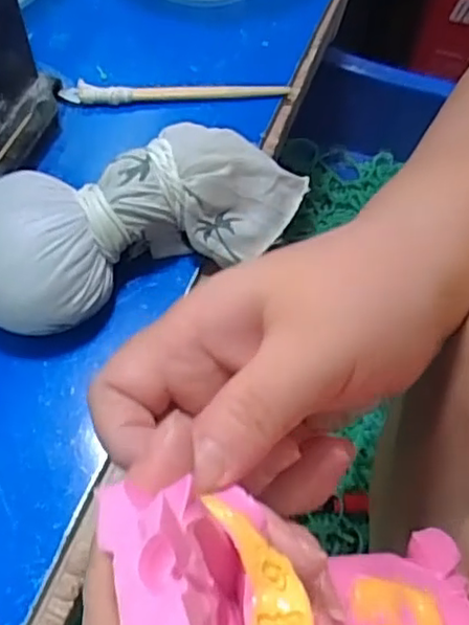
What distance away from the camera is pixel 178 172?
0.269 m

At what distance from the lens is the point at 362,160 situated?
1.623ft

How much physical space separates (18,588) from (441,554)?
141 mm

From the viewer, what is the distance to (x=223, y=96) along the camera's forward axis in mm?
338

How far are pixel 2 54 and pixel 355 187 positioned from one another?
271 millimetres

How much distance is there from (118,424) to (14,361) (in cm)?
9.4

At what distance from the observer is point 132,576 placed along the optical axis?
5.00 inches

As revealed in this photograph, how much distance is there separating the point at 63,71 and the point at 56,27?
3.7 cm

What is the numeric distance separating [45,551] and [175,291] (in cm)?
11.5

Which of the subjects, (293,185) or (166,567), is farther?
(293,185)

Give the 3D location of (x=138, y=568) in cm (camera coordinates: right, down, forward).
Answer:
(-1.8, 4.7, 12.8)

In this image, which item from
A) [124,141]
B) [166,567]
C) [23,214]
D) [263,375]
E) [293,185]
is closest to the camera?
[166,567]

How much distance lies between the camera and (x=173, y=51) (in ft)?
1.155

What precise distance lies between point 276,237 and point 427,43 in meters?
0.440

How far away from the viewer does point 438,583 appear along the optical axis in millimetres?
223

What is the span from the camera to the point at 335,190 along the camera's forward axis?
0.479 meters

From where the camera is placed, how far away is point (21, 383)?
0.872 feet

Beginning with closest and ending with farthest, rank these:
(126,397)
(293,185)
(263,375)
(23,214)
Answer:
1. (263,375)
2. (126,397)
3. (23,214)
4. (293,185)

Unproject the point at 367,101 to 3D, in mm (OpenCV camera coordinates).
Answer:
(89, -143, 461)

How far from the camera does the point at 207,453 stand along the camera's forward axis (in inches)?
6.88

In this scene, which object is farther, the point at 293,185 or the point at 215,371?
the point at 293,185

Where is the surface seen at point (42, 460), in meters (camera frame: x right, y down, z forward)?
(-0.073, 0.055, 0.254)

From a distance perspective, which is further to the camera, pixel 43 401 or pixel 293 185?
pixel 293 185
